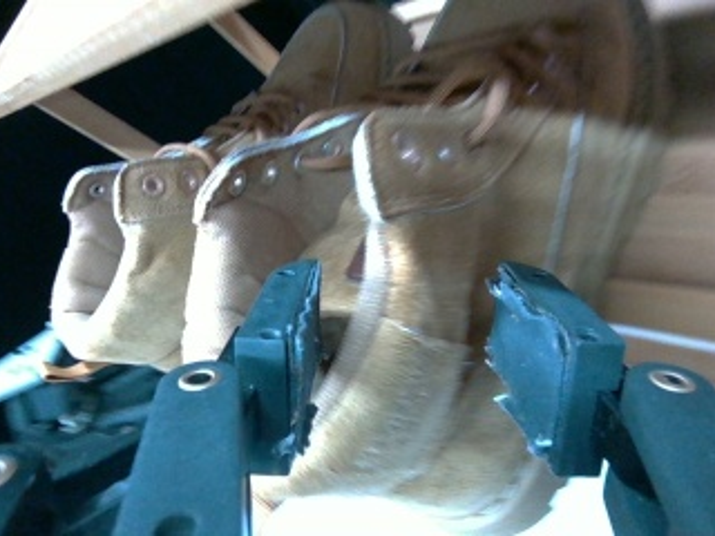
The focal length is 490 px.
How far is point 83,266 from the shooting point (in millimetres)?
268

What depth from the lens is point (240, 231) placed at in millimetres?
166

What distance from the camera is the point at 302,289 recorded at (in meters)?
0.091

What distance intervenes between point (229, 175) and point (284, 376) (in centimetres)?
10.7

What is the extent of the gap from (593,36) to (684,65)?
0.208 feet

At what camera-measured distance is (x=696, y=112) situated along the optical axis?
0.209m

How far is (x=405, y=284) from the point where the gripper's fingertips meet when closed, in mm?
14

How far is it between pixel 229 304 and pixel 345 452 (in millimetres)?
71

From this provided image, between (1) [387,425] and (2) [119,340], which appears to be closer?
(1) [387,425]

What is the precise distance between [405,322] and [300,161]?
0.086 m

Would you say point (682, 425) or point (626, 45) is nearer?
point (682, 425)

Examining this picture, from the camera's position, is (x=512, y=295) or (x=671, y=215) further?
(x=671, y=215)

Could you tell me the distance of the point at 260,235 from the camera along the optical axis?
16.9cm

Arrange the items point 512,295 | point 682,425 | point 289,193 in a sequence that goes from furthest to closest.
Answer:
point 289,193, point 512,295, point 682,425

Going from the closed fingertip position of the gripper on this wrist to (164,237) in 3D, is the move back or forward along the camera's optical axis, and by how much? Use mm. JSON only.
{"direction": "forward", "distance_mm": 102}

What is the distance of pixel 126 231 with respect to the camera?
0.687 ft

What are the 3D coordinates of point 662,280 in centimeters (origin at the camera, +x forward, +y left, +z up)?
(19.4, -12.4, -0.5)

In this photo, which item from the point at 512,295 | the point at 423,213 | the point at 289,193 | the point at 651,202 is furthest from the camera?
the point at 651,202

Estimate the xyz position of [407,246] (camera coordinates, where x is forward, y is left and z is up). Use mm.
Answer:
(127, -13, 6)

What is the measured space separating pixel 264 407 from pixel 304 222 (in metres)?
0.109

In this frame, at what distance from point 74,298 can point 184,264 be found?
8.4cm

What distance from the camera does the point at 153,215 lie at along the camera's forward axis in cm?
20.9

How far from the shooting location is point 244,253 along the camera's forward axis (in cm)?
16.4

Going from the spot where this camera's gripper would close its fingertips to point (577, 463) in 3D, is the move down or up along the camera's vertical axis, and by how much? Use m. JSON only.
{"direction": "down", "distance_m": 0.024}

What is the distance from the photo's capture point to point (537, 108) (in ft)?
0.549

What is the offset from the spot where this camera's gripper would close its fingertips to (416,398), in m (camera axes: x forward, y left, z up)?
(0.007, -0.004, -0.026)

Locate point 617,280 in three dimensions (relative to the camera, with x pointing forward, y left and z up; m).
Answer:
(0.205, -0.111, -0.005)
